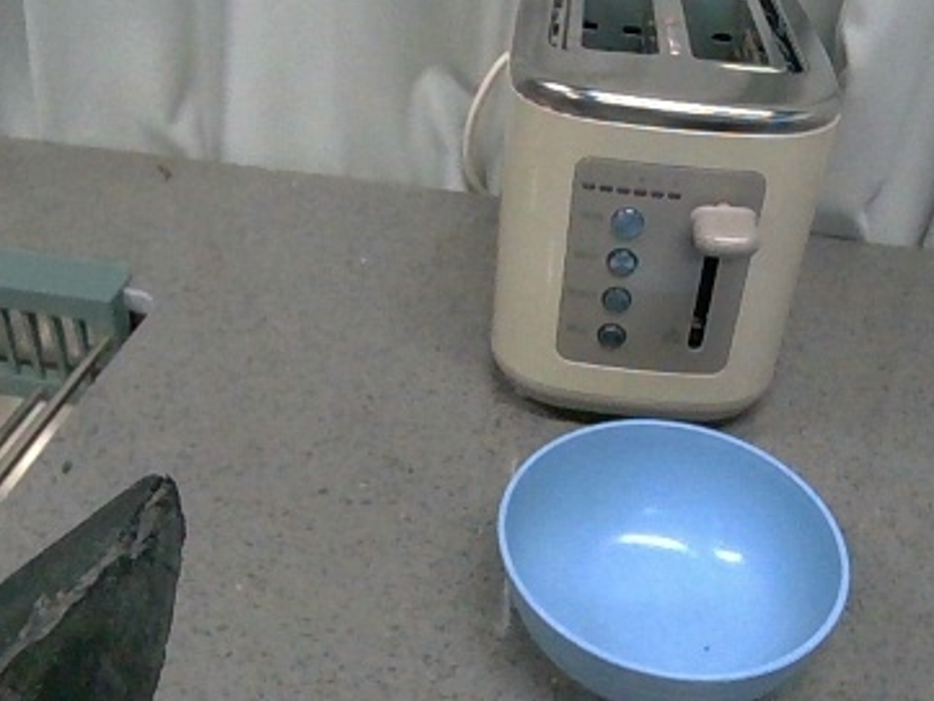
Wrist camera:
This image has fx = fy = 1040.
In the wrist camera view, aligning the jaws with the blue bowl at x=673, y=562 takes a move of 6.6 cm to the right and 25.3 cm down.
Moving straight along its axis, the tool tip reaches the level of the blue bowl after 26.4 cm.
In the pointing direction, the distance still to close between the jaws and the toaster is 34.3 cm.
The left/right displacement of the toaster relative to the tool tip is 6.5 cm to the right.
